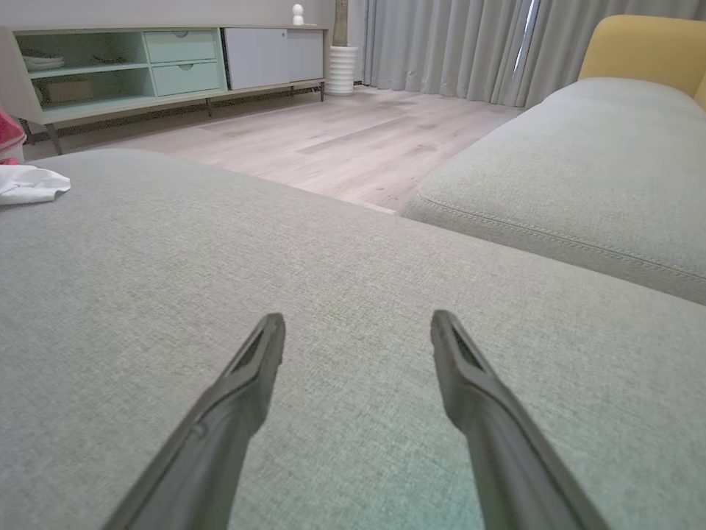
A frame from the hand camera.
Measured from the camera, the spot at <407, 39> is 345cm away.
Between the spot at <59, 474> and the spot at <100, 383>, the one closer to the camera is the spot at <59, 474>.
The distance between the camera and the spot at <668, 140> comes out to 70cm.
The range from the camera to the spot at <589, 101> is 108cm.
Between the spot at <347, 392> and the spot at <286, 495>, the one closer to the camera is the spot at <286, 495>.
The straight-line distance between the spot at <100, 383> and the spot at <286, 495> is 10cm.
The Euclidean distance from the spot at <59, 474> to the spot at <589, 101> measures 136cm.
